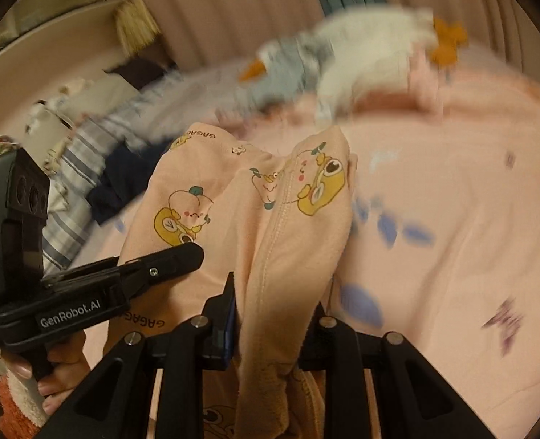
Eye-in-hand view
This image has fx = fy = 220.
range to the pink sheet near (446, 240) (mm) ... 186
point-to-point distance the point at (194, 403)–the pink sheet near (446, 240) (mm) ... 259
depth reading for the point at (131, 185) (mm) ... 449
